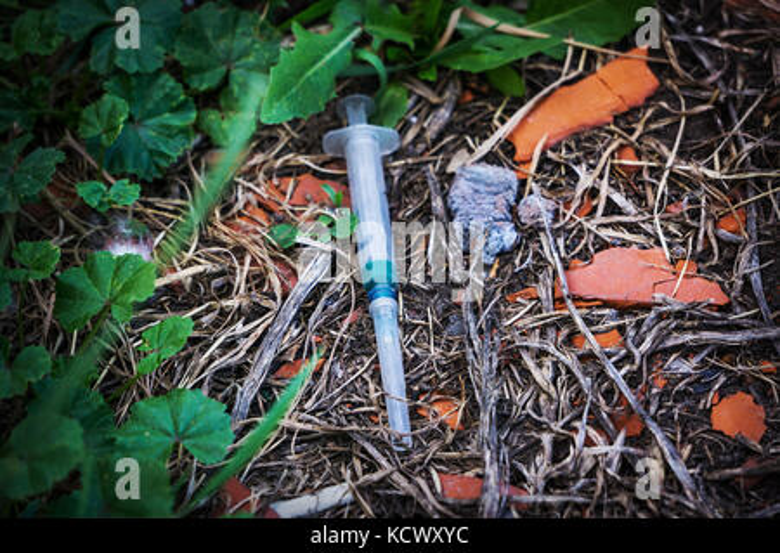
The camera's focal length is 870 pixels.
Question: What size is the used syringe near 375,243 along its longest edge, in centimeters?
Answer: 12.0 centimeters.

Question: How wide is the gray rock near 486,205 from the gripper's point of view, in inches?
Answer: 0.9 inches.

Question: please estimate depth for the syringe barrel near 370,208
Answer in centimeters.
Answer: 29.8 centimeters.

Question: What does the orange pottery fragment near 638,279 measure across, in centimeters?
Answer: 1.8 centimeters.

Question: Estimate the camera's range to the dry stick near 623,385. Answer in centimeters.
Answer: 26.1 centimeters.

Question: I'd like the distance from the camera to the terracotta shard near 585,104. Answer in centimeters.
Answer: 31.5 centimeters.

